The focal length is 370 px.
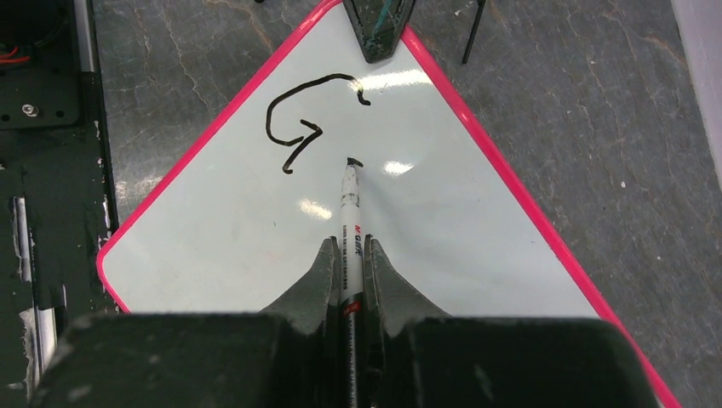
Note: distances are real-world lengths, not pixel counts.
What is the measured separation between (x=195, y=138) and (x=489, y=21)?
35.5 centimetres

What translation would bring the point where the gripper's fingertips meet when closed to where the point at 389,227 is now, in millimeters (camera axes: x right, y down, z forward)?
(18, -5, 45)

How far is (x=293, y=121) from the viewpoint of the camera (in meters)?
0.20

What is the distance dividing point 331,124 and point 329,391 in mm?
145

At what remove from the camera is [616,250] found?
1.409 ft

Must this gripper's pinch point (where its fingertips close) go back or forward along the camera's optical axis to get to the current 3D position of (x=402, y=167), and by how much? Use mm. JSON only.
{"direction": "forward", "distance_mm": 33}

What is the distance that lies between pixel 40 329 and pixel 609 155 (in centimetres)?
60.9

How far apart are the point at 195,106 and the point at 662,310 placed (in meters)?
0.57

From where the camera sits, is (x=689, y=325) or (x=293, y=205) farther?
(x=689, y=325)

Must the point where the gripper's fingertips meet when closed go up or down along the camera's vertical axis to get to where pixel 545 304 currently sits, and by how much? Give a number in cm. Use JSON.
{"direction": "down", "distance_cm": 3.2}

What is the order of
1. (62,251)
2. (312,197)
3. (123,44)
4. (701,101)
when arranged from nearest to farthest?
(312,197)
(62,251)
(123,44)
(701,101)

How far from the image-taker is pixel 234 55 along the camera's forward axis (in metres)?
0.37

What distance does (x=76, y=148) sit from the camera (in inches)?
12.84

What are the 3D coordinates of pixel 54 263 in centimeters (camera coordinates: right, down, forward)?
(-26.0, 5.0, 31.2)

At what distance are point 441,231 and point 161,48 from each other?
331 millimetres

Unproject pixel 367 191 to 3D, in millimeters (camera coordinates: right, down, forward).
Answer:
(4, -7, 193)

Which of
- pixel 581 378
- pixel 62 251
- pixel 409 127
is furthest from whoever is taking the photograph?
pixel 62 251

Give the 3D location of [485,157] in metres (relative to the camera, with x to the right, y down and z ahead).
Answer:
(0.058, -0.022, 0.168)

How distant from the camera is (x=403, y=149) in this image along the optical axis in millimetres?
180

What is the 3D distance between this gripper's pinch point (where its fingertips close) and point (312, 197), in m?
0.07

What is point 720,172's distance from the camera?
1.564ft

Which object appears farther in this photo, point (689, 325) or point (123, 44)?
point (689, 325)

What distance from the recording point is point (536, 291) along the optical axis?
178 mm

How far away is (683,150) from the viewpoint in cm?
46.9

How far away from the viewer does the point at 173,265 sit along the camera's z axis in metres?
0.26

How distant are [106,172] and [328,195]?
250 millimetres

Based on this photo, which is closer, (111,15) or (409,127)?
(409,127)
